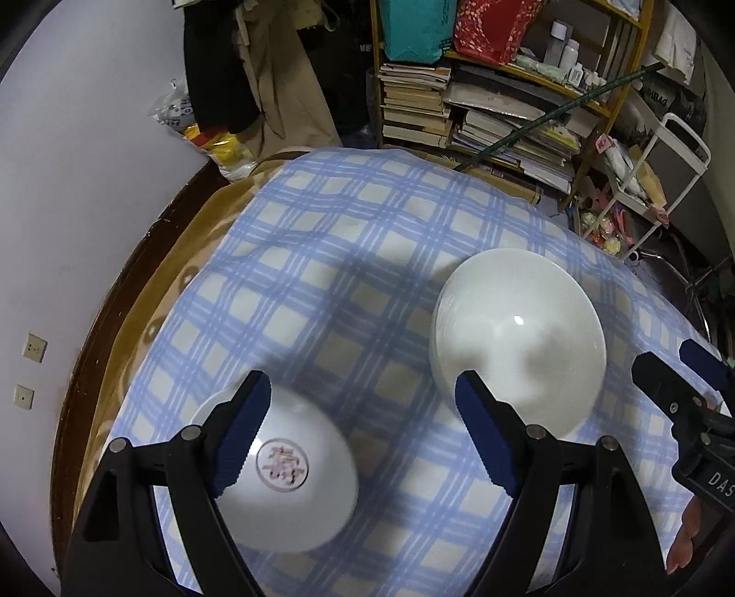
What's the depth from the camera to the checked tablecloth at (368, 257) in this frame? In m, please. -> 0.248m
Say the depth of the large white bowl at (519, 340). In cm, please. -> 19.9cm
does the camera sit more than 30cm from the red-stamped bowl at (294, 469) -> no
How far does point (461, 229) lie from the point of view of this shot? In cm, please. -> 25.4cm
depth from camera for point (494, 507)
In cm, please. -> 15.4cm
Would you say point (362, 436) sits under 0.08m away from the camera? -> no
